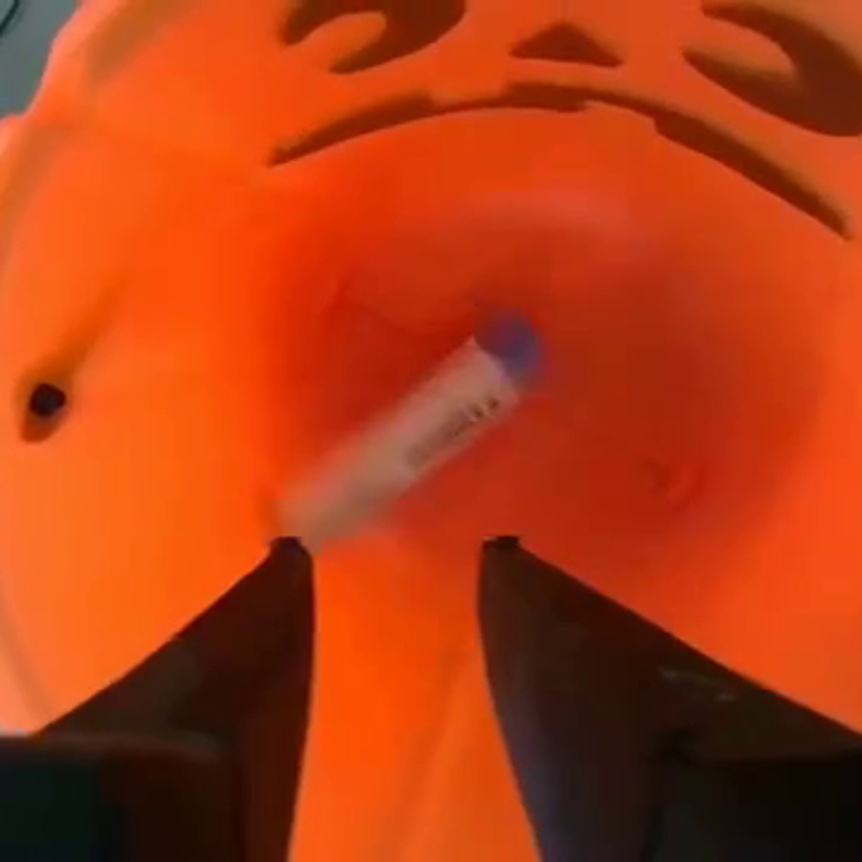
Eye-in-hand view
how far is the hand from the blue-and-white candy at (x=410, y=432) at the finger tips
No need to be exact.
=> Looks like 0.12 m.
